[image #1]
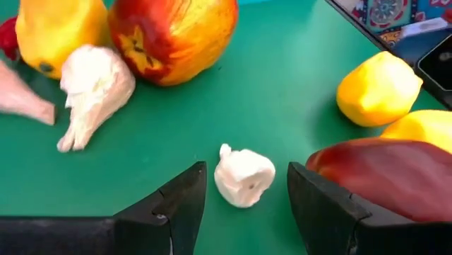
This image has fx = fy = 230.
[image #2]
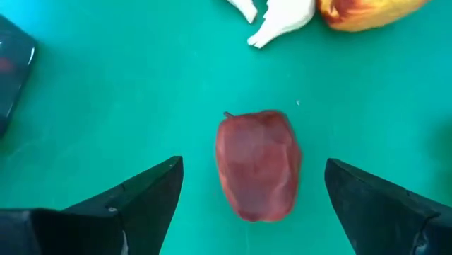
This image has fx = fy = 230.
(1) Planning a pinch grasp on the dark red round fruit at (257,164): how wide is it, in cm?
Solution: The width across the dark red round fruit at (257,164) works out to 5.6 cm.
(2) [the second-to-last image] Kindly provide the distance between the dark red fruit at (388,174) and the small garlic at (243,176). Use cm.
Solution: Going straight from the dark red fruit at (388,174) to the small garlic at (243,176) covers 6.5 cm.
